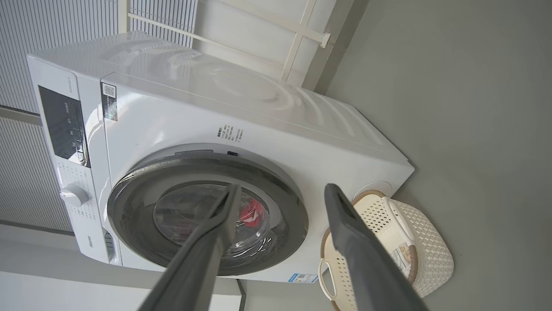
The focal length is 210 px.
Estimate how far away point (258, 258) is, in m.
0.621
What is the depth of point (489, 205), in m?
0.367
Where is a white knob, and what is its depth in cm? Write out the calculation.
Position in the image: (74, 195)
Edge pixels: (67, 185), (81, 205)
Size in the image = √((81 − 67)² + (205 − 185)²) = 24 px
Real size ≈ 5.5 cm
Depth = focal length × real size ÷ size in the image = 210 × 5.5 ÷ 24 = 48.1 cm
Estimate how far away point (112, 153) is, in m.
0.420
